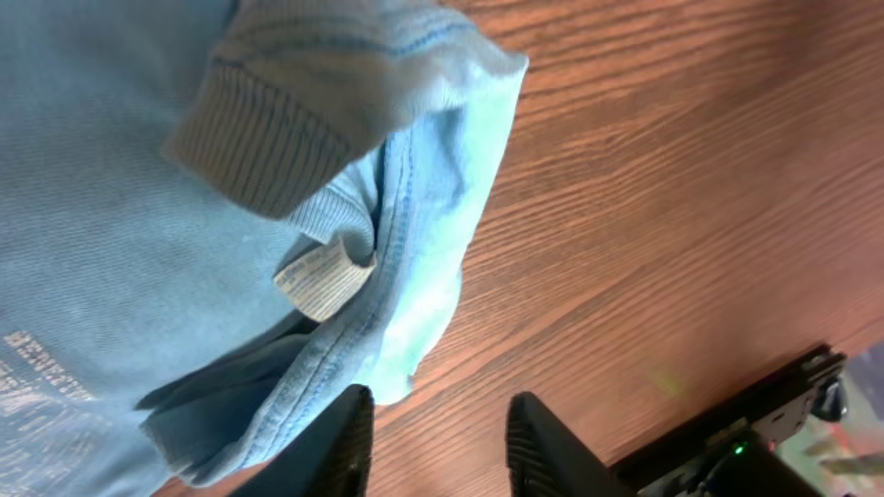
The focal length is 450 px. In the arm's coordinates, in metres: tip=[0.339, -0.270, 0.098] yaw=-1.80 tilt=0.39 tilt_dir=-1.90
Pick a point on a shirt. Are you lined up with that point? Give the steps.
Shirt: at (138, 207)
Spot straight below the gripper: (351, 233)
Offset right in the image: about -0.066 m
Offset up in the image: about 0.019 m
Image right, in the arm's axes = (cos(yaw), sin(yaw)) = (cos(-1.80), sin(-1.80)) = (-0.227, -0.974)
Image up, in the arm's axes = (-sin(yaw), cos(yaw)) = (0.974, -0.227)
Move = offset right * image right + offset up * image up = -0.066 * (-0.227, -0.974) + 0.019 * (0.974, -0.227) = (0.033, 0.060) m
New position = tip + move = (0.339, -0.270) + (0.033, 0.060) = (0.372, -0.210) m
Distance to move = sqrt(0.033^2 + 0.060^2) = 0.068 m
Lined up (within 0.02 m)? 0.068 >= 0.02, so no
